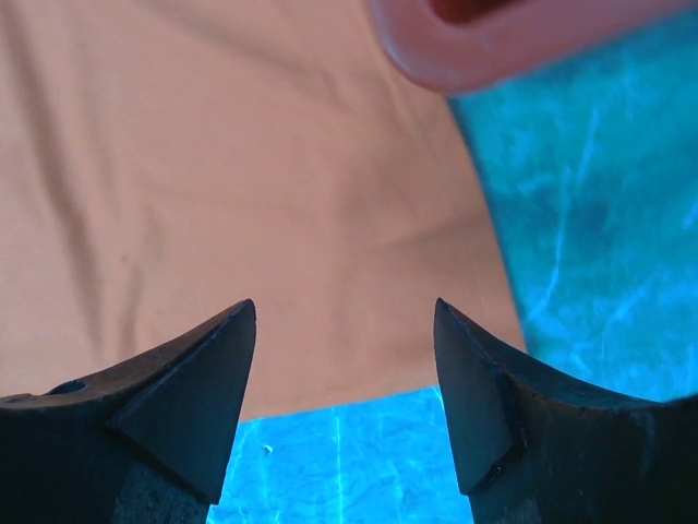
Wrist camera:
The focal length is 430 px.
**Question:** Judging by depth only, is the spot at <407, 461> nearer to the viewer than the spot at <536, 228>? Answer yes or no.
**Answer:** no

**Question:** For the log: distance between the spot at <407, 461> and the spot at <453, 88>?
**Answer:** 20.3 cm

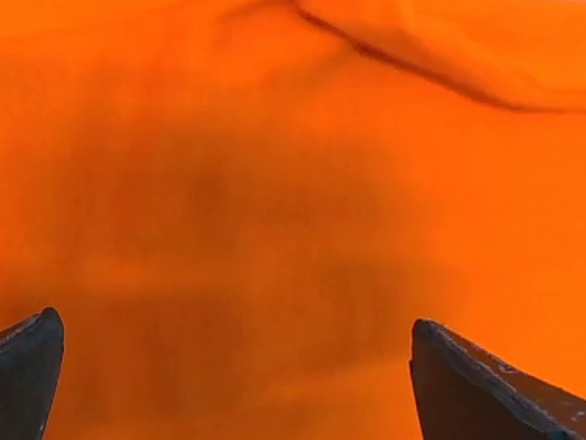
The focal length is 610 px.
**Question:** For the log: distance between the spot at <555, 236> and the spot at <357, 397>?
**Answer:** 9.4 cm

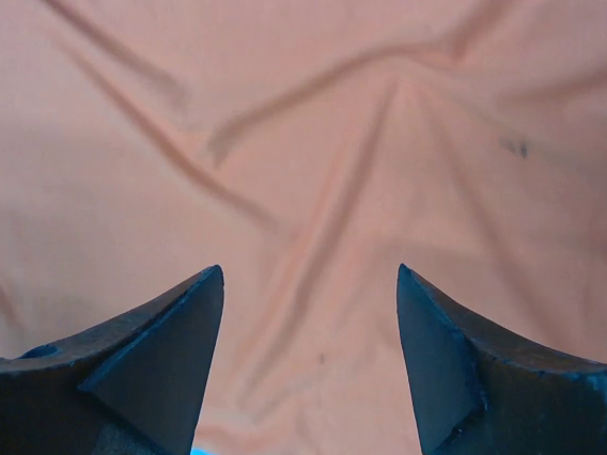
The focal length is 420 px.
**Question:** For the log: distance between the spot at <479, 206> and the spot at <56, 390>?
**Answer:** 21.3 cm

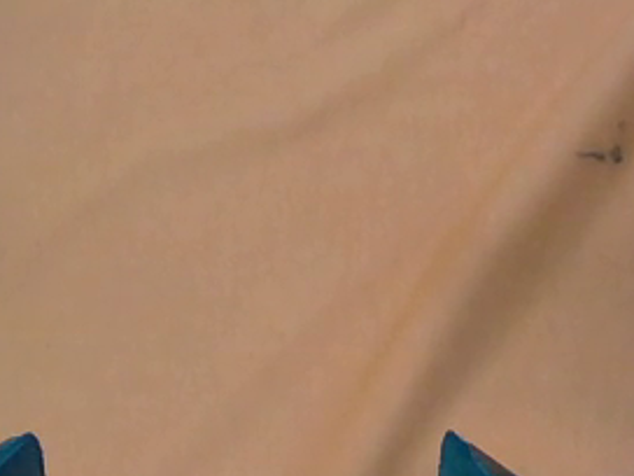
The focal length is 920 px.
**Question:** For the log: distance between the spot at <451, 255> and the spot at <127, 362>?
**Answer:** 11.2 cm

